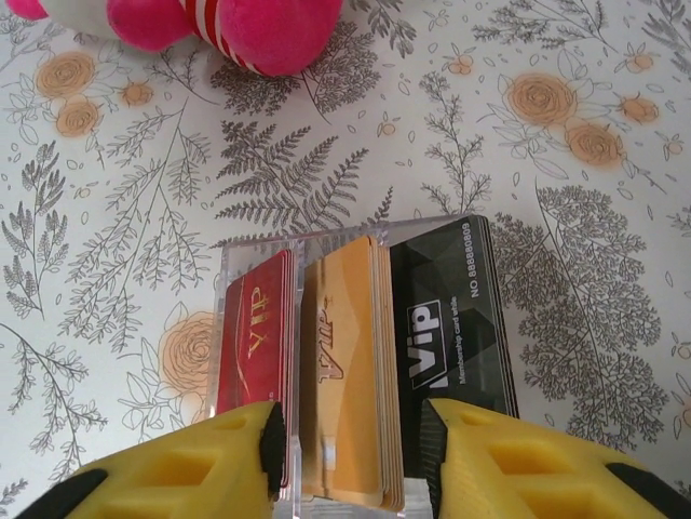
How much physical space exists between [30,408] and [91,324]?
4.5 cm

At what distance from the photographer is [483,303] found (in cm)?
13.7

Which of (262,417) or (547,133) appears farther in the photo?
(547,133)

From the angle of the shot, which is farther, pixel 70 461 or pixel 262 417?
pixel 70 461

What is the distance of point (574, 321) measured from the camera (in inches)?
7.90

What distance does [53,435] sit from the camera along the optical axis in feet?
0.633

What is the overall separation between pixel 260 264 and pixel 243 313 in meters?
0.023

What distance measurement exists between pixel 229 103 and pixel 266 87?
25 mm

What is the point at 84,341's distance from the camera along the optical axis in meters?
0.209

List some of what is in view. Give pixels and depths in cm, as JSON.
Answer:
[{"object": "red cards", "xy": [254, 336], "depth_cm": 17.0}, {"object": "gold credit cards", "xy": [346, 368], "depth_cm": 14.8}, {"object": "black cards", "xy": [454, 314], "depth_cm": 14.4}]

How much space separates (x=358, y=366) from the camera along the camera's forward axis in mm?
144

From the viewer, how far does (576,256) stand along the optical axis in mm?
213

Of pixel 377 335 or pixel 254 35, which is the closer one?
pixel 377 335

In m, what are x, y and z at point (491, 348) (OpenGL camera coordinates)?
(0.044, -0.028, -0.131)

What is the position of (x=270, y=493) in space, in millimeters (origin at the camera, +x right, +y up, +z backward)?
(-15, -46, -83)

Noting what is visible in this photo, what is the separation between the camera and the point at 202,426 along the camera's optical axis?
77 mm

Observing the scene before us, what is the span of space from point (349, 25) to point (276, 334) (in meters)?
0.223

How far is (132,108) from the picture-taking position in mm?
263
